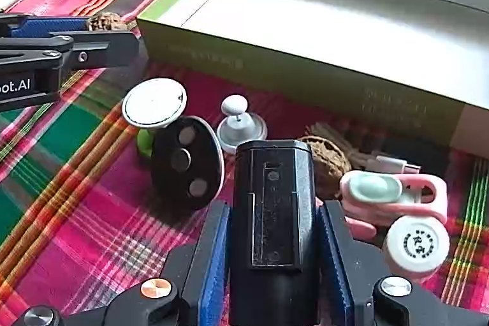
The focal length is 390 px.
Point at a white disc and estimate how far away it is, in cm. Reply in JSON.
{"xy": [153, 103], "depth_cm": 19.0}
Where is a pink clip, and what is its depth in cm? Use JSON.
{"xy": [394, 197], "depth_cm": 15.4}
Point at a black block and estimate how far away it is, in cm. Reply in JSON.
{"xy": [273, 216], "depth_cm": 10.6}
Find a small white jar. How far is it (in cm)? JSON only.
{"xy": [417, 248], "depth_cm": 14.1}
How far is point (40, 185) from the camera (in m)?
0.202
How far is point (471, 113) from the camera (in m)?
0.170
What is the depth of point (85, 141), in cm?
22.1
